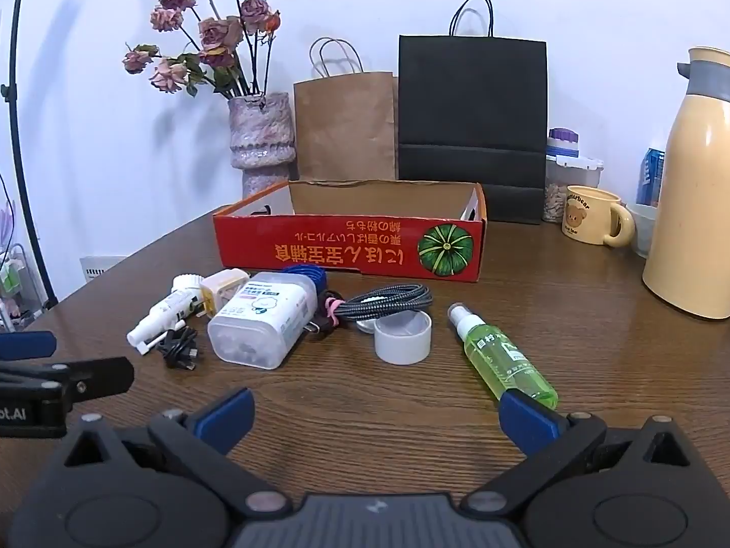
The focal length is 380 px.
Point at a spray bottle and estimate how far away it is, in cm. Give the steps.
Pixel: (496, 357)
Endpoints: (481, 376), (515, 346)
Apparent span = √((515 − 481)² + (376 − 346)²) = 45 px
Real span ≈ 3.1 cm
Distance from the camera = focal length × real span ÷ apparent span = 380 × 3.1 ÷ 45 = 26.2 cm
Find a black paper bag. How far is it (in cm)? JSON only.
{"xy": [471, 97], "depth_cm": 54.2}
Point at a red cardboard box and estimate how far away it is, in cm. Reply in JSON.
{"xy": [415, 230], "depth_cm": 38.8}
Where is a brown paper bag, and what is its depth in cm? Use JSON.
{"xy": [345, 116], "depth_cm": 64.4}
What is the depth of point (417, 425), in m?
0.227
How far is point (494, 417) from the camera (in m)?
0.228
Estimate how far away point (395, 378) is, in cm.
26.8
